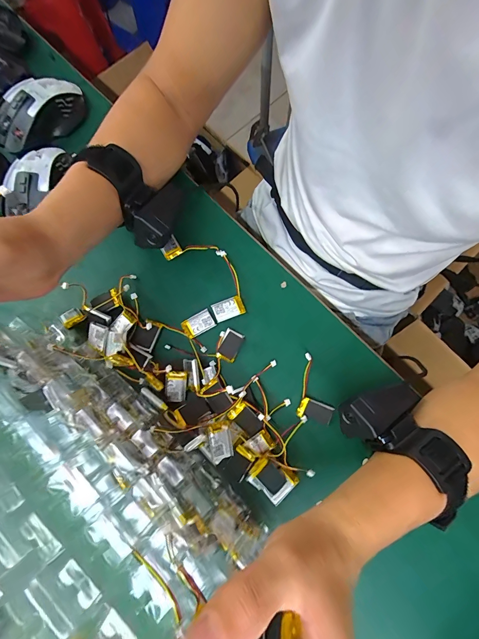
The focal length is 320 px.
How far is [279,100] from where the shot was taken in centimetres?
100.6

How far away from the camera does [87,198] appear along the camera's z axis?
249mm

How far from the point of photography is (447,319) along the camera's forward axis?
1.07 metres

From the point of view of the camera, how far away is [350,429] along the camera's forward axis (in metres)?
0.26

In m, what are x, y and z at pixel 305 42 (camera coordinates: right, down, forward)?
(0.047, -0.198, 0.226)

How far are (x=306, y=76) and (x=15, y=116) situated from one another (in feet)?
1.10

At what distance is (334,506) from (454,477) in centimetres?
9.2

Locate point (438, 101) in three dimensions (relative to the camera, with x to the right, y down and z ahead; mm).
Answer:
(121, -133, 193)

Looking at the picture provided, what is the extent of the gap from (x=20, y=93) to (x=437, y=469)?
0.55 meters

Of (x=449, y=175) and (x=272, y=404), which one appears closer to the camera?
(x=449, y=175)

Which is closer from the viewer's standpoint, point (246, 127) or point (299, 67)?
point (299, 67)

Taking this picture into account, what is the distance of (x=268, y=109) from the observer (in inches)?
39.90

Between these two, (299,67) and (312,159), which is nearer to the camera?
(299,67)

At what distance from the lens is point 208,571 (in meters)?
0.25

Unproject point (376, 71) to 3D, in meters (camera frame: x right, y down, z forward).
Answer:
(0.089, -0.162, 0.207)

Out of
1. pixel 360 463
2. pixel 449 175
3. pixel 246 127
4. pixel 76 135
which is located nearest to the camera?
pixel 449 175

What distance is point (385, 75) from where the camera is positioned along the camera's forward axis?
0.671 feet

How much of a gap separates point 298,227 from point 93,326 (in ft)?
0.90

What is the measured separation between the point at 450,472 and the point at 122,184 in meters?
0.34

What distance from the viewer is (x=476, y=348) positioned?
1.04 m

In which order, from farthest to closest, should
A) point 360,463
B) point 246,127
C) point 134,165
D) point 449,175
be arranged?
point 246,127 > point 360,463 > point 134,165 > point 449,175

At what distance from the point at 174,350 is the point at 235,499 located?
15.0 centimetres

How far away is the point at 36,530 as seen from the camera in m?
0.15
